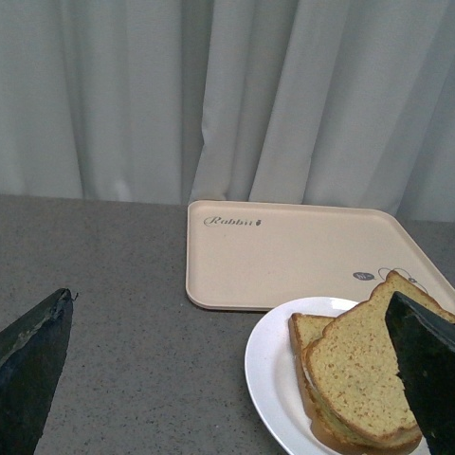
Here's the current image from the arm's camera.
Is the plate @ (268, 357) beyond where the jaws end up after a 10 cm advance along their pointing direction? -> yes
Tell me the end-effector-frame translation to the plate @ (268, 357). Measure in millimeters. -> The gripper should go 73 mm right, 241 mm down and 200 mm forward.
